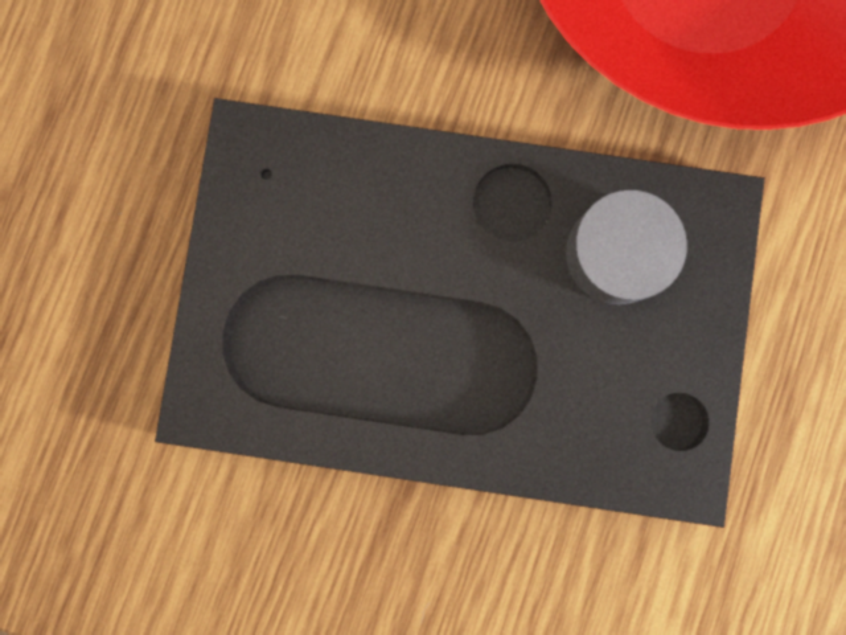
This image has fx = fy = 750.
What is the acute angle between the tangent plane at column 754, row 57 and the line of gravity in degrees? 51 degrees
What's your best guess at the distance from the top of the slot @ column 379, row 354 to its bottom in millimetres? 12 millimetres
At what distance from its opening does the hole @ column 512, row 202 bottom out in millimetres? 6 millimetres
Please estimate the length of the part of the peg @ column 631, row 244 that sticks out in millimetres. 19 millimetres
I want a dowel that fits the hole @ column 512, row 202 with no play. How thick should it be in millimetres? 28 millimetres
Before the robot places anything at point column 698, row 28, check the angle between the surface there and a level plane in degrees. 0 degrees
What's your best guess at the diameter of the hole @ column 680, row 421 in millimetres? 20 millimetres
